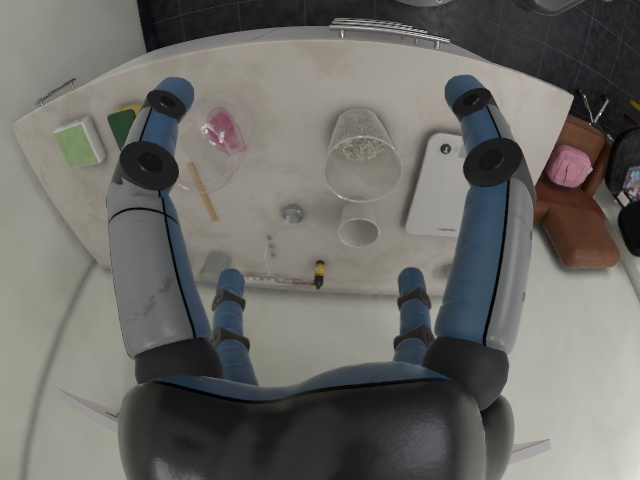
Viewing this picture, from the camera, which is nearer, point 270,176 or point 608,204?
point 270,176

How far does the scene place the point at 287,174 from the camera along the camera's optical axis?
0.456 metres

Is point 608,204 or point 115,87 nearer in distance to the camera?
point 115,87

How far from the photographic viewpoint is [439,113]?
0.346m

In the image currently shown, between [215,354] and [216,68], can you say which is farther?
[216,68]

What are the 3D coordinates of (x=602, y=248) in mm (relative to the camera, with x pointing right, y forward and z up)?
(1146, 678, -34)

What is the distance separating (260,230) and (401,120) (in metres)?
0.356

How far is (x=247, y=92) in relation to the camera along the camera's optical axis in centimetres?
34.6

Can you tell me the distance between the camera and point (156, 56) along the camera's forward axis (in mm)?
588

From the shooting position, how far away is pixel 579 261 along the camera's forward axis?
0.686 meters

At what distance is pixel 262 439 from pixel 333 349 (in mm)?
652

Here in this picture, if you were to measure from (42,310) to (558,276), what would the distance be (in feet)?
5.931

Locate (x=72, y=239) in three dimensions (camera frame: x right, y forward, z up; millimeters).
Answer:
(-876, 684, 2)

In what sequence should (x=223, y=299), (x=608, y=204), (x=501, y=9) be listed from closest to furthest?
(x=223, y=299), (x=501, y=9), (x=608, y=204)

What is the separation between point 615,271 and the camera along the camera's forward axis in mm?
729

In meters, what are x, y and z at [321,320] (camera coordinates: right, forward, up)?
(0.004, 0.686, -0.209)

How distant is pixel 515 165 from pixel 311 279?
65.8 cm

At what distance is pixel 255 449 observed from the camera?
28mm

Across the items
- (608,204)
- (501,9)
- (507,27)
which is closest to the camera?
(501,9)

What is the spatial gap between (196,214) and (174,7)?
3.683ft

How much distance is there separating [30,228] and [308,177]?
86.9 cm

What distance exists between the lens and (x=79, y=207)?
1.796 ft

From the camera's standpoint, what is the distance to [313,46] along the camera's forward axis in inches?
11.53
